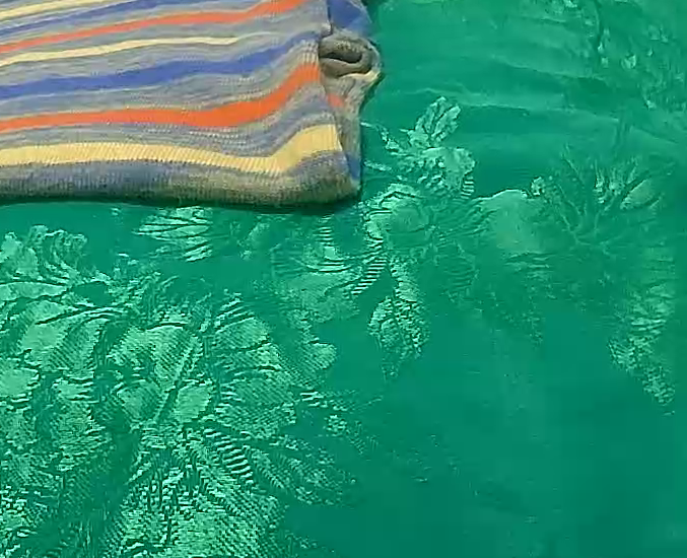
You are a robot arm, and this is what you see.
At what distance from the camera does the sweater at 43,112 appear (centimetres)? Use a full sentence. The sweater at 43,112 sits 19.0 cm from the camera.
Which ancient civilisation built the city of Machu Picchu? The Inca
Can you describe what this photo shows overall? A knitted item with multicoloured stripes lies at the upper left. It rests on a shiny green cloth woven with a leafy, floral pattern, which fills the rest of the view.
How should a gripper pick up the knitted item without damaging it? Pinch a thick fold gently and lift slowly so the knit doesn't snag or stretch.
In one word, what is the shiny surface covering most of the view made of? Fabric
